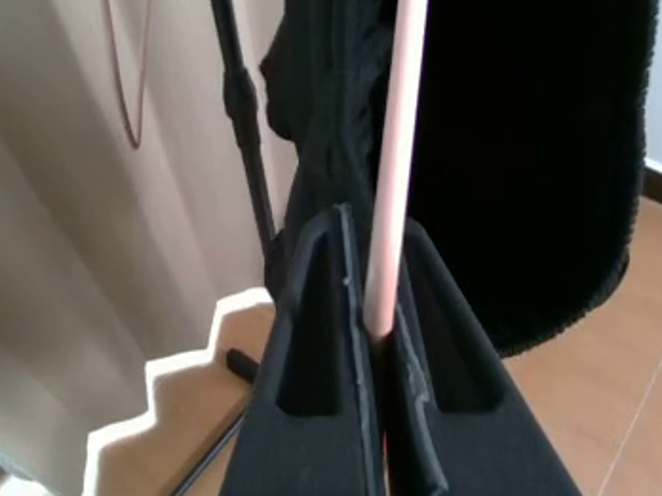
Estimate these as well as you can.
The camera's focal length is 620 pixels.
more remote of the spot at (565, 400) and the spot at (75, 175) = spot at (565, 400)
farther object (the spot at (210, 445) | the spot at (141, 284)) = spot at (210, 445)
measured depth of the spot at (596, 367) (m) = 1.28
more distant of the spot at (253, 343) / the spot at (77, 493) = spot at (253, 343)
